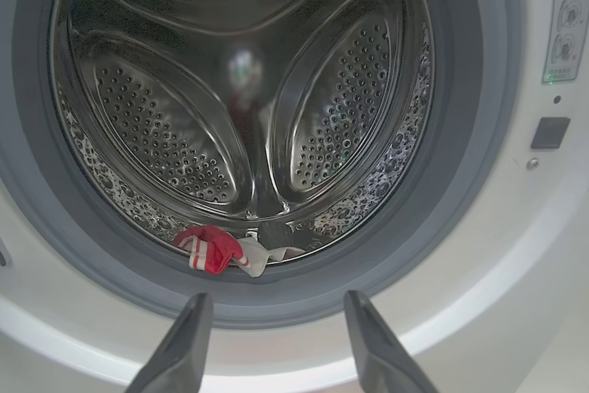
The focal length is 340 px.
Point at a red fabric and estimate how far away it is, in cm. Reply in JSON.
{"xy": [209, 256], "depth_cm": 30.7}
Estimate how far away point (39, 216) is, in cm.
21.7
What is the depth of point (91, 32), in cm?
44.0
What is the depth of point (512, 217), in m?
0.247
